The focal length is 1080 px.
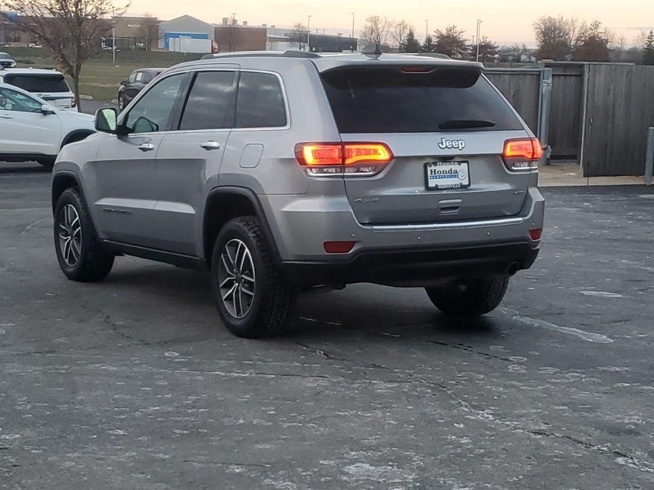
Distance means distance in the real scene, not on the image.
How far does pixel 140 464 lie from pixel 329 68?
2945 mm

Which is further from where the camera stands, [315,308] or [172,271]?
[172,271]

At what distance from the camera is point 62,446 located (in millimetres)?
4773

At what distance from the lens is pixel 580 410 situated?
17.6 feet

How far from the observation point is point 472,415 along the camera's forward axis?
17.3 ft

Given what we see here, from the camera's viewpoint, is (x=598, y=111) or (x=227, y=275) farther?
(x=598, y=111)

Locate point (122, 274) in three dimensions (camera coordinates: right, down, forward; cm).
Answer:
(-179, 25, 941)

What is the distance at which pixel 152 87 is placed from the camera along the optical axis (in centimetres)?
798

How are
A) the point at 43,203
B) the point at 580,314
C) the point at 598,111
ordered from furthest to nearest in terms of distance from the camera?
1. the point at 598,111
2. the point at 43,203
3. the point at 580,314

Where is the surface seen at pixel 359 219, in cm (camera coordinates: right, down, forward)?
(19, -15, 626)

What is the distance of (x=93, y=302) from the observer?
8.09 metres

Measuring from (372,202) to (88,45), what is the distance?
87.1 feet

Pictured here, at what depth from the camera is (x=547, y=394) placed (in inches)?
223

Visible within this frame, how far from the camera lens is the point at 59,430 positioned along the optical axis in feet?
16.4

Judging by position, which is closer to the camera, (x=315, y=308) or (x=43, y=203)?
(x=315, y=308)

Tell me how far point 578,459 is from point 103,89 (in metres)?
54.5

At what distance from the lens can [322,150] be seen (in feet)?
20.4

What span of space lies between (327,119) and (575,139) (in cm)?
1524

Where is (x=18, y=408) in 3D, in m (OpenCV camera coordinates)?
(-1.53, 0.81, 5.34)

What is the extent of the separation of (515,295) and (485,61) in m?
50.9

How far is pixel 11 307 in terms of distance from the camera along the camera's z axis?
7.82m

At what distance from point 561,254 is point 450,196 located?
446 centimetres

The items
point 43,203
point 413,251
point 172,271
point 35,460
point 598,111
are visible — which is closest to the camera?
point 35,460
